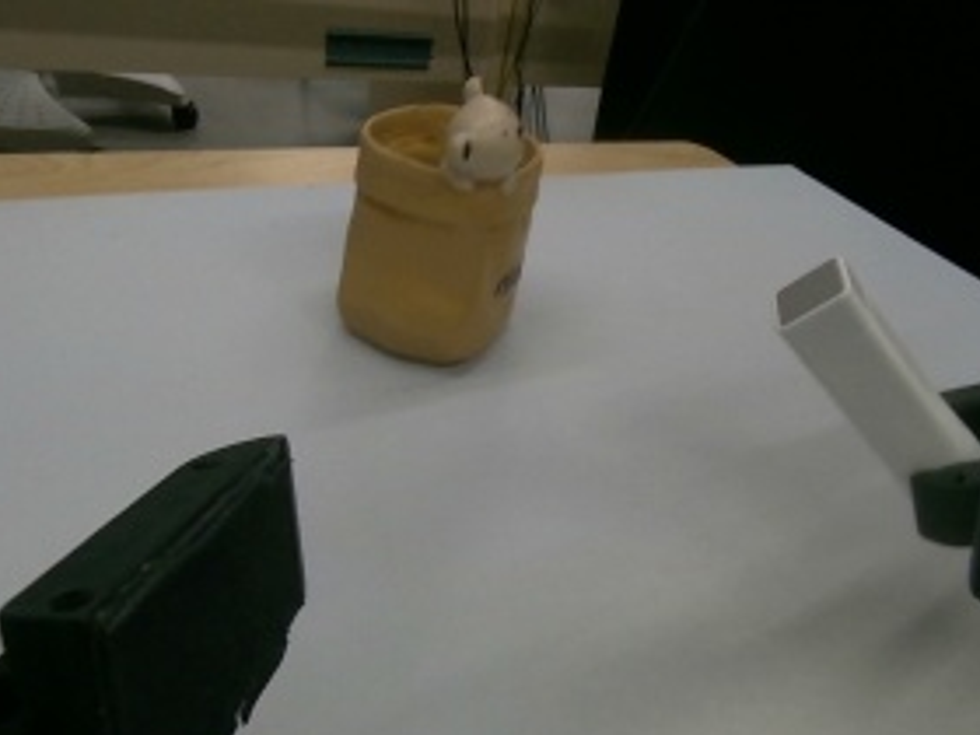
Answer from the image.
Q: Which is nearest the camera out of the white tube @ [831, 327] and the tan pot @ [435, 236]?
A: white tube
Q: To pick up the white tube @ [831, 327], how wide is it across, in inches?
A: 0.8
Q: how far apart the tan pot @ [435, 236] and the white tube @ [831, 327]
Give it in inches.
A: 5.8
